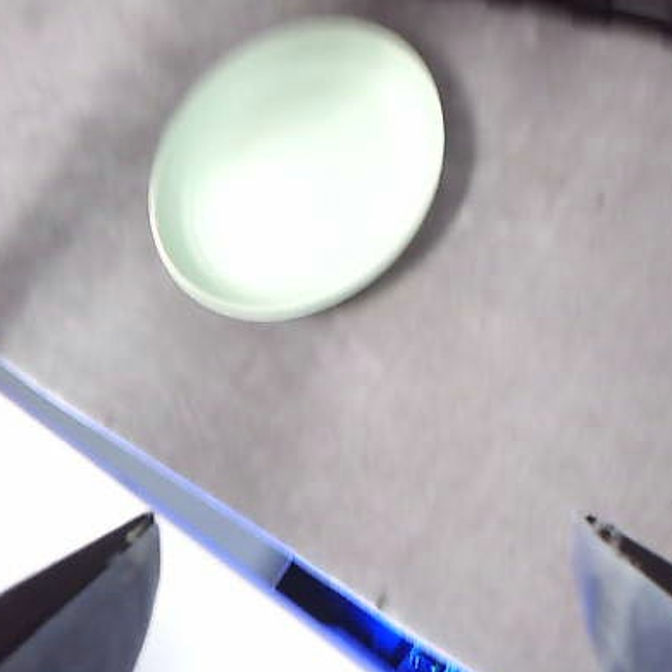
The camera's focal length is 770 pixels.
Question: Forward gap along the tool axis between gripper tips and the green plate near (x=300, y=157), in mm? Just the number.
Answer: 408

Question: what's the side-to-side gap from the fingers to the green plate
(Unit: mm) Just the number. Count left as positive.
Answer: 51

